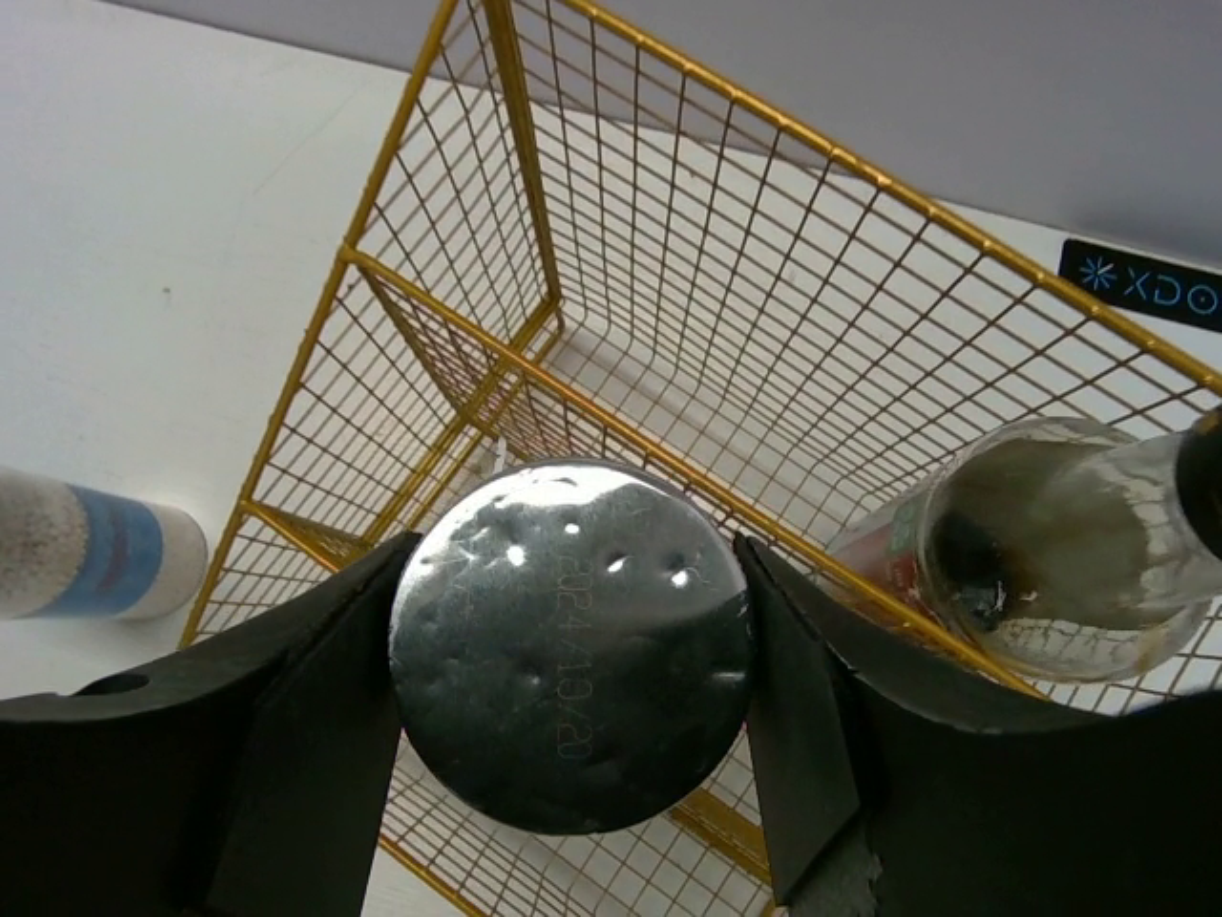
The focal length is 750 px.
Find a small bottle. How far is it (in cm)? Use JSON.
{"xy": [1062, 545], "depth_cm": 15.8}
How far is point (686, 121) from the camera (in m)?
0.42
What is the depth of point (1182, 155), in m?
0.34
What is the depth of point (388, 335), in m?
0.41
